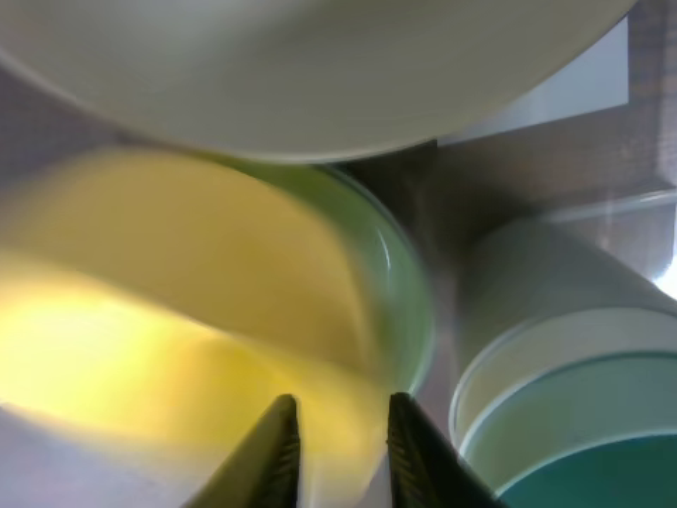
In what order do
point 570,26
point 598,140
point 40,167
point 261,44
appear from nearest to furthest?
1. point 570,26
2. point 261,44
3. point 598,140
4. point 40,167

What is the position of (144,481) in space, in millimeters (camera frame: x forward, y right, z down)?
(303, -128, 151)

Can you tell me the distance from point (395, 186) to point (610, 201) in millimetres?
90

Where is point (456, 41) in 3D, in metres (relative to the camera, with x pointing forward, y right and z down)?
(0.122, 0.032, -0.057)

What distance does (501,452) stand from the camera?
0.094 meters

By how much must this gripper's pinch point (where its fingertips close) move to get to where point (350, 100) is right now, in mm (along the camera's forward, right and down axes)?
(29, 2, -76)

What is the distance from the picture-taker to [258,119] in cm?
12.4

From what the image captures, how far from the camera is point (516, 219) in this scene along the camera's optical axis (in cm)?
19.6

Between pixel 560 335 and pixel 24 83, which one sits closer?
pixel 560 335

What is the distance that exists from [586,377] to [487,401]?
0.075ft

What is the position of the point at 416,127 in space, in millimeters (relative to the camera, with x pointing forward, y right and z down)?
(111, 19, -31)

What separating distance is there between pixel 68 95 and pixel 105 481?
0.291 metres

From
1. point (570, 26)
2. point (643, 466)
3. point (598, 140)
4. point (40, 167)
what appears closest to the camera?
point (570, 26)

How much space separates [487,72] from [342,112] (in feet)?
0.124

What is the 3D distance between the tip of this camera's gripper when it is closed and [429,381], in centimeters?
15.6

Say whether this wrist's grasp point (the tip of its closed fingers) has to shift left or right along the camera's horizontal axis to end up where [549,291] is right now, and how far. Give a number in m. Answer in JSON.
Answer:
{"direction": "right", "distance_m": 0.061}

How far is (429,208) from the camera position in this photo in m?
0.199

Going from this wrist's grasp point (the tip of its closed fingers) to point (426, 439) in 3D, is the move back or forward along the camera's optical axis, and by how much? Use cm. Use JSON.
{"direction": "back", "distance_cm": 2.4}

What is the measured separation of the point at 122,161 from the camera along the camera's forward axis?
209 millimetres

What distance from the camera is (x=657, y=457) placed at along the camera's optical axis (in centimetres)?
12.4

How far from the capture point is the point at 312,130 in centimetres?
11.9

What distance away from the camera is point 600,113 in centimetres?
17.5

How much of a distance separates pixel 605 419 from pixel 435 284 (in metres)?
0.133

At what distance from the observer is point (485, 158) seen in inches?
7.38

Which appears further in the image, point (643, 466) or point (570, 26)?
point (643, 466)

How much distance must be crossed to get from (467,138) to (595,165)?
0.054 metres

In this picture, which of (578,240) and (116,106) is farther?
(578,240)
